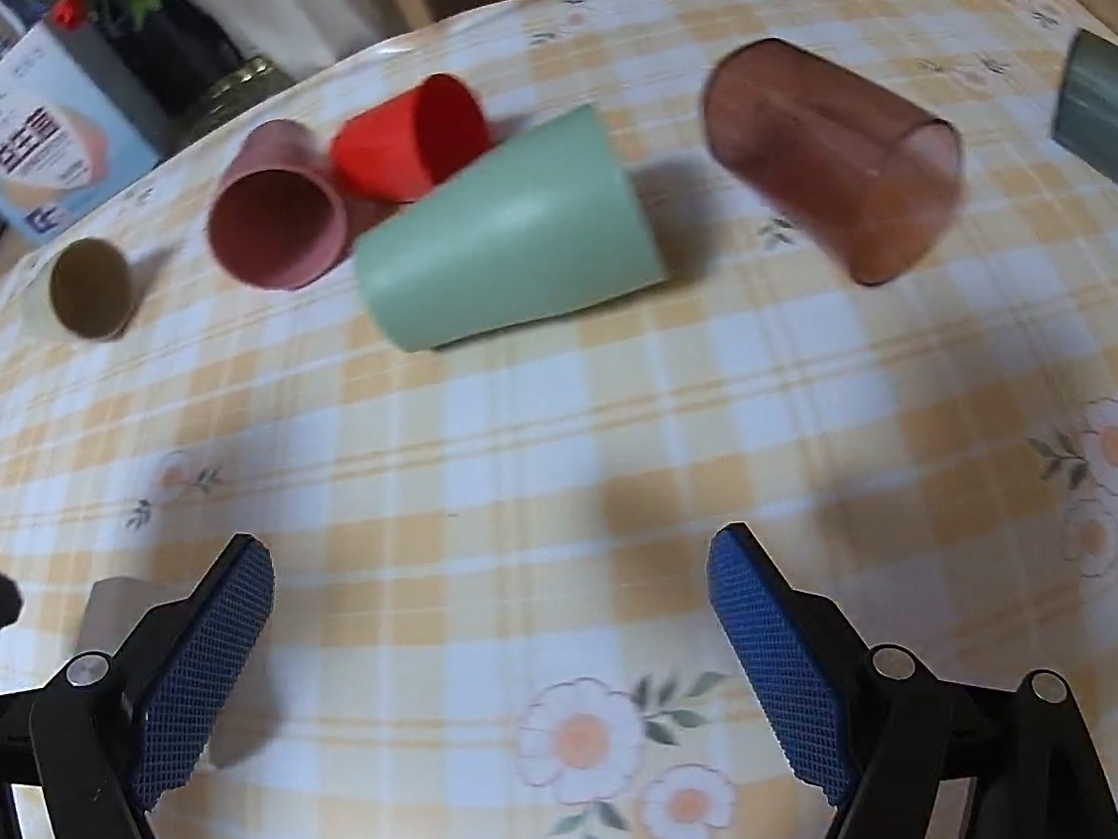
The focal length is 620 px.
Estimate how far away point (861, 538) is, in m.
0.16
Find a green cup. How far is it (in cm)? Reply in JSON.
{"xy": [541, 231], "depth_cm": 19.6}
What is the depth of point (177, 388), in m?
0.31
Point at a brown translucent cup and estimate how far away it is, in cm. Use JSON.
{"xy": [855, 164], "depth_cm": 16.0}
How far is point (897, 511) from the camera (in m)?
0.16
